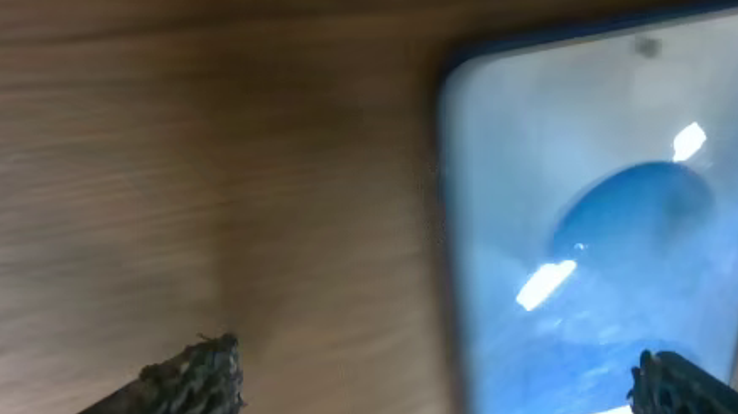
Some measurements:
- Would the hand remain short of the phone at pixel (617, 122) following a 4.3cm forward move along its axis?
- no
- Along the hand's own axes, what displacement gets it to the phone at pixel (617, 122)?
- 32mm to the right, 38mm up, 25mm forward
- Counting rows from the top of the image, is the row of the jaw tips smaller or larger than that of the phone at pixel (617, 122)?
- larger
